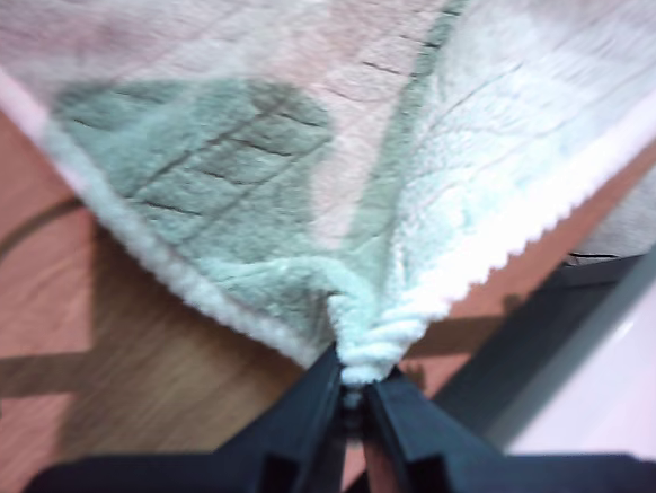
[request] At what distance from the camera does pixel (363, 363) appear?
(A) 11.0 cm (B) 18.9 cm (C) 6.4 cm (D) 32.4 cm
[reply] (A) 11.0 cm
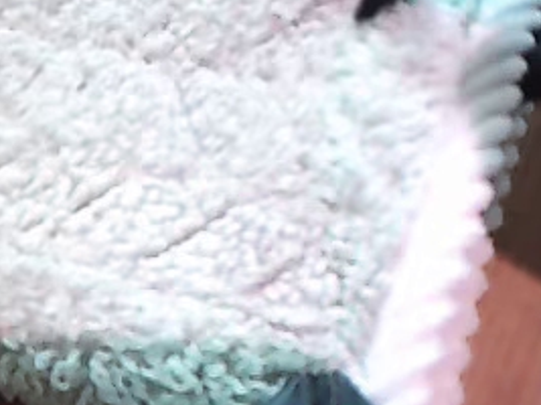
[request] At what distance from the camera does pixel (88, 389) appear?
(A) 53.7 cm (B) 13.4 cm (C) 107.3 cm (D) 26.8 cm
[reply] (B) 13.4 cm
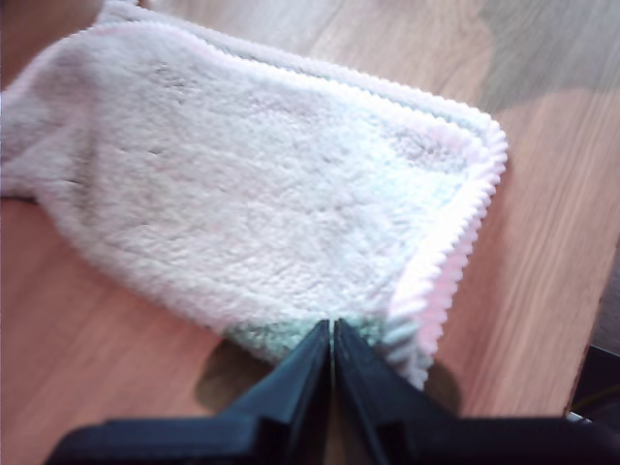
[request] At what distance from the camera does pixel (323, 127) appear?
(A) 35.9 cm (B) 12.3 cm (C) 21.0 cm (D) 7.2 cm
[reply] (C) 21.0 cm
